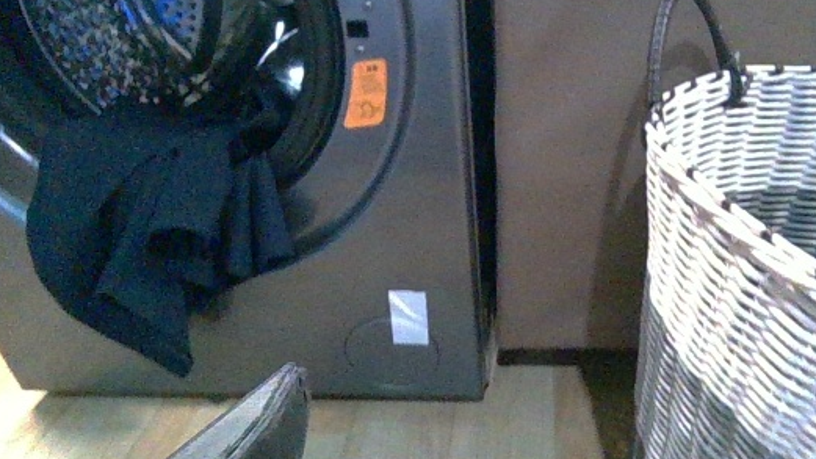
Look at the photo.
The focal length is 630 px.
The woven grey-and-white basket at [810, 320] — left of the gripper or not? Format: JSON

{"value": false}

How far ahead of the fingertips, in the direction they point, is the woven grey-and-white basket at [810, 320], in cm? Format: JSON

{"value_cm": 15.0}

